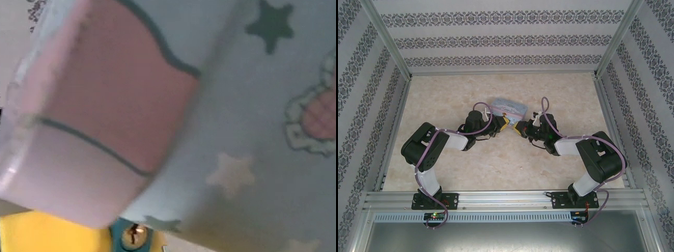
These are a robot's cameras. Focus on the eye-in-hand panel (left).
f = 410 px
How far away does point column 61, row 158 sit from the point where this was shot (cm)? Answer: 5.3 cm
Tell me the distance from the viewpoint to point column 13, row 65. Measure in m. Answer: 0.749 m
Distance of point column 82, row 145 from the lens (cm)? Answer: 5.3 cm
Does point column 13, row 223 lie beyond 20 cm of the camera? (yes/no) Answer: no
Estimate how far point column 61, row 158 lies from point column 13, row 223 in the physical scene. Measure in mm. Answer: 76 mm
